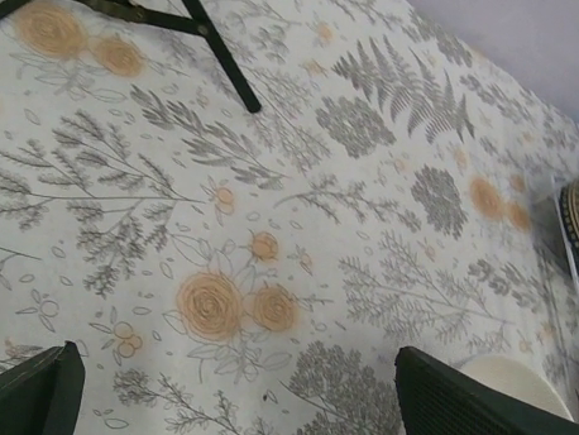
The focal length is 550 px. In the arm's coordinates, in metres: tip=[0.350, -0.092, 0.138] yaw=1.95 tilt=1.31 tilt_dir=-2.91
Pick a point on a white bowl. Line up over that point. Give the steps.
White bowl: at (506, 376)
Going straight down, the gripper lands at: (106, 418)
Offset right in the picture ≈ 0.273 m
Offset up in the picture ≈ 0.047 m
Picture right, in the arm's axes = (cos(yaw), sin(yaw)) = (cos(1.95), sin(1.95)) = (-0.370, 0.929)
Picture up, in the arm's axes = (-sin(yaw), cos(yaw)) = (-0.929, -0.370)
Move = offset right * picture right + offset up * picture up = 0.273 * (-0.370, 0.929) + 0.047 * (-0.929, -0.370) = (-0.145, 0.236) m
Target = tip + move = (0.350, -0.092) + (-0.145, 0.236) = (0.205, 0.144) m
Distance to move = sqrt((-0.145)^2 + 0.236^2) = 0.277 m
Already lined up (within 0.02 m)? 0.277 >= 0.02, so no
